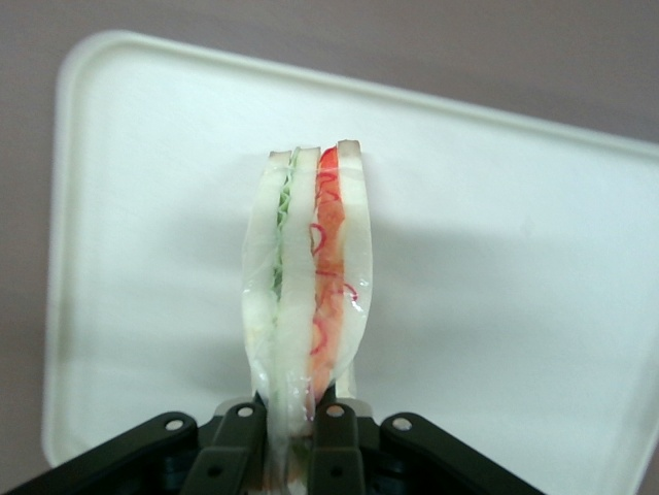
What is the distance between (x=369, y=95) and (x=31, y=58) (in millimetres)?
178

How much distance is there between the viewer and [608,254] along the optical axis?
0.24 metres

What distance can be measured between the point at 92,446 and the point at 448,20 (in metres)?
0.33

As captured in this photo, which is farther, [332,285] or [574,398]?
[574,398]

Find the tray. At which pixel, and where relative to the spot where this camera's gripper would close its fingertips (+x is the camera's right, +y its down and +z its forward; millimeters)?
(495, 259), offset (110, -49, 75)

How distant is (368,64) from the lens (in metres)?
0.21

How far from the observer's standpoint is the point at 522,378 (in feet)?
0.84

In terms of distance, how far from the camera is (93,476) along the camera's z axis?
0.296ft

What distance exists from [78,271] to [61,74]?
10.7 centimetres

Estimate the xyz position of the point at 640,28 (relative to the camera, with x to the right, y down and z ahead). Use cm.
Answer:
(16.7, -12.2, 21.7)

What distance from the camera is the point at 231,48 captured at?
21.1 centimetres

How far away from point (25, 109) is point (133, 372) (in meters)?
0.16

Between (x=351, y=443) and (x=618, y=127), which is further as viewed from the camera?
(x=618, y=127)

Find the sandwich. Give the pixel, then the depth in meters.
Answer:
[307, 278], 0.138 meters

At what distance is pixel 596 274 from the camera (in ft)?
0.80

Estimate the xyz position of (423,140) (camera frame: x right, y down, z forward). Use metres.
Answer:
(0.051, -0.062, 0.222)

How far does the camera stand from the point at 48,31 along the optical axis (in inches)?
8.08

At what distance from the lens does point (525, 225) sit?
0.23m

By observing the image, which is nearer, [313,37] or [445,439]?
[445,439]
